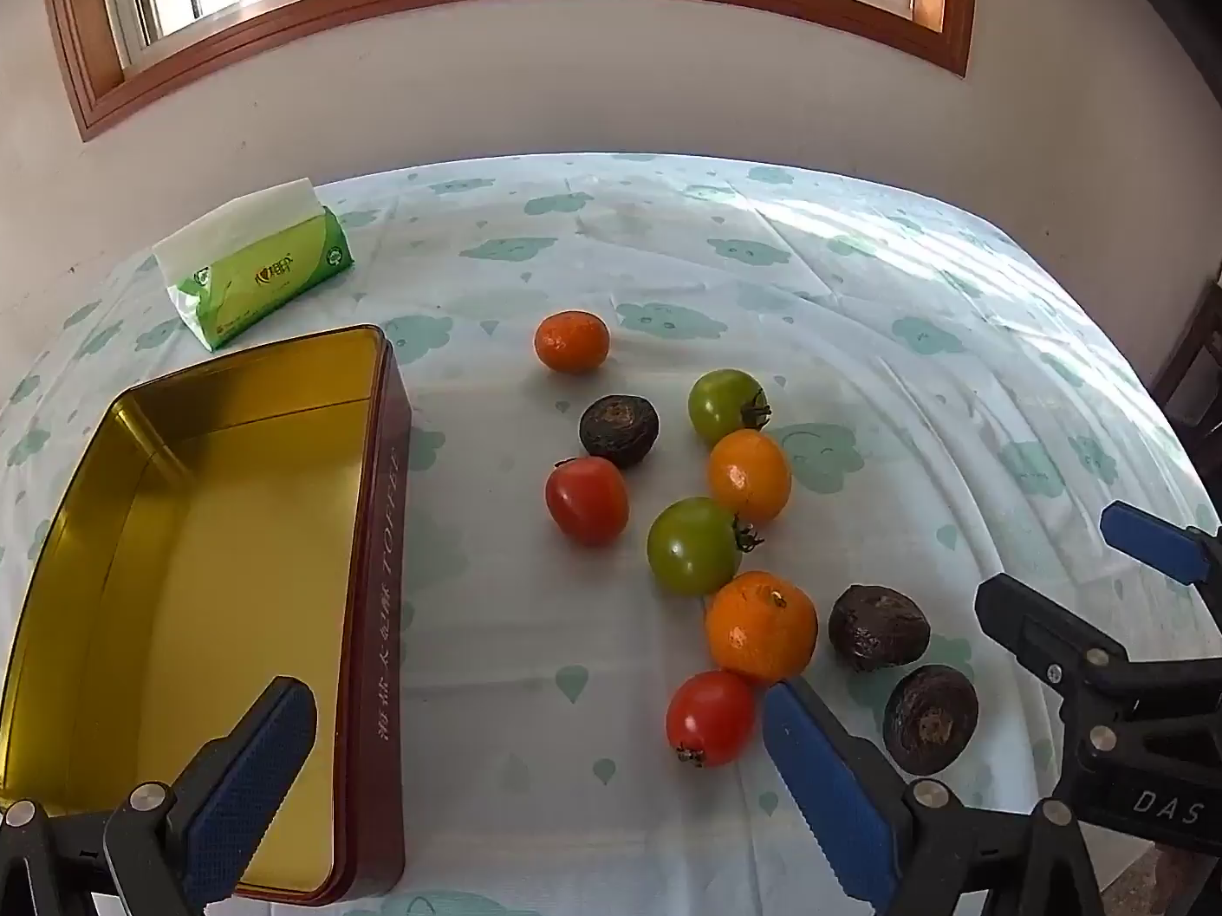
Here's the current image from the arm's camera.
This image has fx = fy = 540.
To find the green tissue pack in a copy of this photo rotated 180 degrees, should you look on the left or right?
right
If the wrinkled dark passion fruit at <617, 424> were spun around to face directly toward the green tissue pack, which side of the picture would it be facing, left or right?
left
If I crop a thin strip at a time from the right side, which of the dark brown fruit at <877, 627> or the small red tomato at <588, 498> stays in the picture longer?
the small red tomato
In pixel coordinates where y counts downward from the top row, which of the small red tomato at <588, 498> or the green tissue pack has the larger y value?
the small red tomato
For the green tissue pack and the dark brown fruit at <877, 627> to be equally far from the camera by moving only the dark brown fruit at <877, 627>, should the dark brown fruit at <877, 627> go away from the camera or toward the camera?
away from the camera
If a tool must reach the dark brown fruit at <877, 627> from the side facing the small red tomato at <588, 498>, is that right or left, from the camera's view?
left
